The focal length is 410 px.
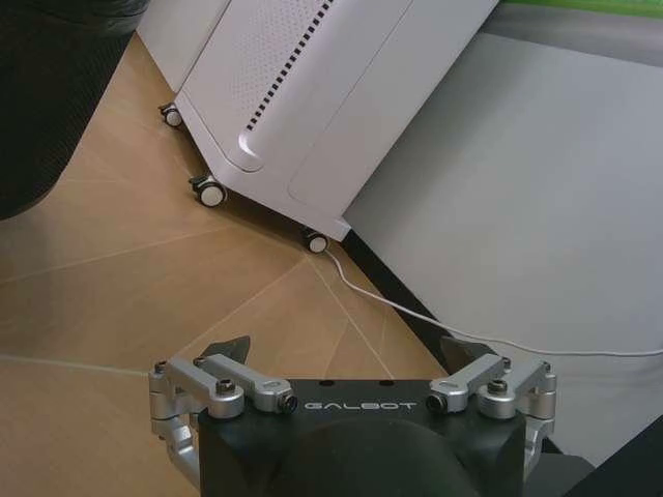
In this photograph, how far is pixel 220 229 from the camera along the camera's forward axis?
72.6cm

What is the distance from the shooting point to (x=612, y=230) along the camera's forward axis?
704mm

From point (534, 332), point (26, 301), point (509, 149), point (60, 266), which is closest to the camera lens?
point (26, 301)

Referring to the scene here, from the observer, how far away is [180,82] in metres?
1.131

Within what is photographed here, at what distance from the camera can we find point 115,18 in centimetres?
24.2

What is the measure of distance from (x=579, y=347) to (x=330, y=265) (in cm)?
51.9

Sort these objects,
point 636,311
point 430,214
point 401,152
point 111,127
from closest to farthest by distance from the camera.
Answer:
point 636,311 < point 111,127 < point 430,214 < point 401,152

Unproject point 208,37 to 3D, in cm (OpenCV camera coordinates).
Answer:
(-31.9, -58.2, 108.8)

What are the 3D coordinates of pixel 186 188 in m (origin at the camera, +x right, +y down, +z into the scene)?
(-0.271, -0.124, 0.787)

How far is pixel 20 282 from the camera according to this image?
34.6 centimetres

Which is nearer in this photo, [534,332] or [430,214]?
[534,332]

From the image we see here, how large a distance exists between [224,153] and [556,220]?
646mm

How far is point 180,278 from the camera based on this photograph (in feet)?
1.670

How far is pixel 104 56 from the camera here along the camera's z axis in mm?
266

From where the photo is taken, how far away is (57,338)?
0.322 m

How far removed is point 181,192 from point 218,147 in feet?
0.362

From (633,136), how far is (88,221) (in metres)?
0.894

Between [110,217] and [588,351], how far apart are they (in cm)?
76.1

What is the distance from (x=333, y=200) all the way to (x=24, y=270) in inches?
23.61

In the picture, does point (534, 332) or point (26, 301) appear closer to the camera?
point (26, 301)

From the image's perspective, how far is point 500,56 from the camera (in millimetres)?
995

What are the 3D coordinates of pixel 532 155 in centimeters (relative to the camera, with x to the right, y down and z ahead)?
(43.7, -20.5, 85.4)

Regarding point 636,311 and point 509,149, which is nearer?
point 636,311
